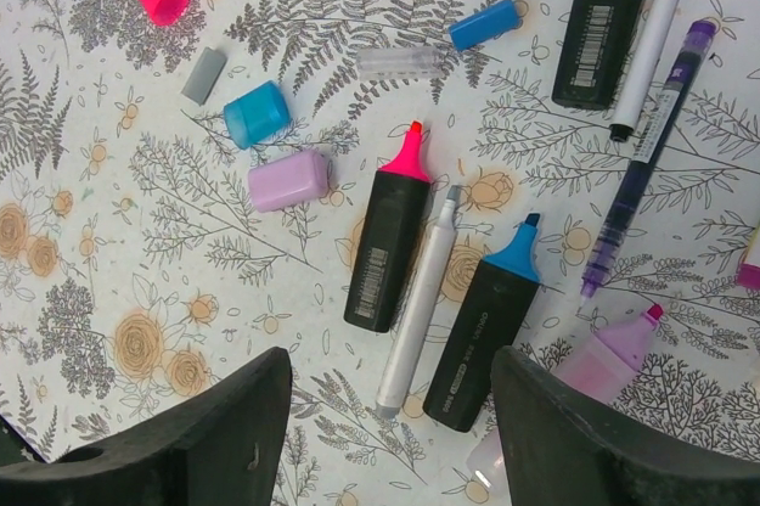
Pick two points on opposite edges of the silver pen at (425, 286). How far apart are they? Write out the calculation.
Real span ~ 11.2 cm
Opposite edges: (385, 416), (457, 185)
Span in the image = sqrt((457 - 385)**2 + (416 - 185)**2) = 242 px
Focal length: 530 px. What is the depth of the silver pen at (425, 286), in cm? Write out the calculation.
Depth = focal length * real span / span in the image = 530 * 11.2 / 242 = 24.5 cm
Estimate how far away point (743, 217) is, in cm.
20.2
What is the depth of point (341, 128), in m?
0.271
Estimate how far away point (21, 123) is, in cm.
36.8
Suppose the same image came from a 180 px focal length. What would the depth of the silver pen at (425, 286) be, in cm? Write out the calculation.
Depth = focal length * real span / span in the image = 180 * 11.2 / 242 = 8.3 cm
